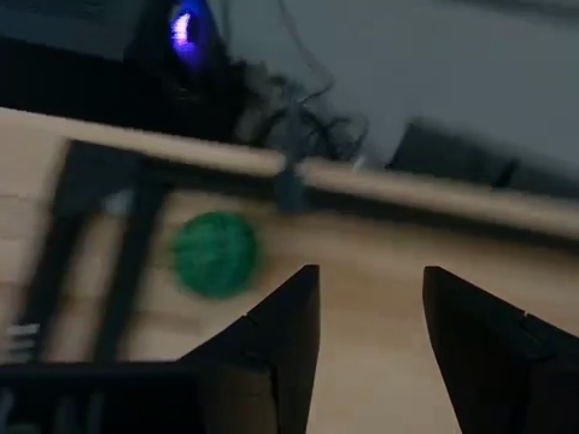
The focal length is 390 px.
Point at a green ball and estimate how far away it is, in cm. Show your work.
Location: (216, 251)
Edge pixels: (174, 254), (257, 254)
Apparent span = 257 - 174 = 83 px
Physical span ≈ 5.4 cm
Depth = focal length * physical span / apparent span = 390 * 5.4 / 83 = 25.4 cm
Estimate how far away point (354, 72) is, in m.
1.331
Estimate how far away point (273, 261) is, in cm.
30.9
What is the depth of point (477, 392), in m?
0.076
